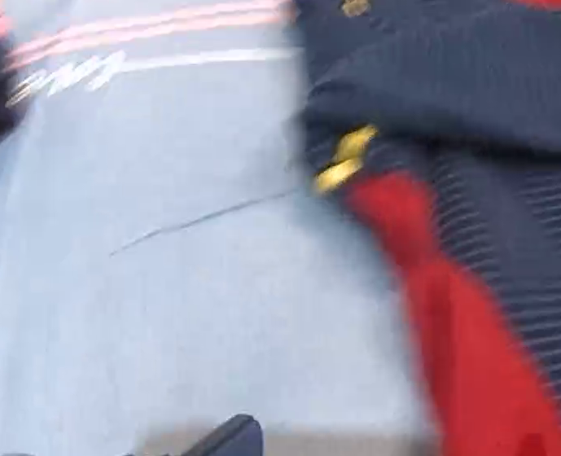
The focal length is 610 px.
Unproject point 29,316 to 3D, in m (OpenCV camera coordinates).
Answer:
(-0.104, 0.032, 0.232)

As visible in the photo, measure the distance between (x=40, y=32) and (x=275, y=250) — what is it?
0.25 metres

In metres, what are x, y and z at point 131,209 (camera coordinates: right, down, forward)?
(-0.065, -0.009, 0.260)

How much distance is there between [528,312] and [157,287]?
0.14 meters

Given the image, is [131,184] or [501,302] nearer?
[501,302]

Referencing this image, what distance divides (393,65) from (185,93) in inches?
4.21

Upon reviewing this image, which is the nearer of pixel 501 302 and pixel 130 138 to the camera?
pixel 501 302

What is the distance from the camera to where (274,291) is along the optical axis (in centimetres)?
22.6

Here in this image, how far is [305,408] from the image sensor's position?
196mm

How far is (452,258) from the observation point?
0.22 metres

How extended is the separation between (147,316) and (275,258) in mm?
54

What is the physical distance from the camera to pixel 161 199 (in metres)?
0.26

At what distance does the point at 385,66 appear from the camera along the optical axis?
26.7cm

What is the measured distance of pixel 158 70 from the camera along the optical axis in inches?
12.76

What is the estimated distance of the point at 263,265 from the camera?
234 millimetres

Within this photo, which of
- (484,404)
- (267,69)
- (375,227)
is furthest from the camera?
(267,69)

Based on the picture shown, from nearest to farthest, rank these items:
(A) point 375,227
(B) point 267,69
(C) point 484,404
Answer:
(C) point 484,404 < (A) point 375,227 < (B) point 267,69

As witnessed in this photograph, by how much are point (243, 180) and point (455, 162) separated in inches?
3.55

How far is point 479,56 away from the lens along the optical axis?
10.95 inches

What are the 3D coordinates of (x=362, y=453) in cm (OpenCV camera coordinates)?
(2.5, 7.2, 18.4)

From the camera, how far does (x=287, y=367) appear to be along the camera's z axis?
206mm

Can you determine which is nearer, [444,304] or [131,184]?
[444,304]

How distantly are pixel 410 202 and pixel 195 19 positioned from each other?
0.659 ft
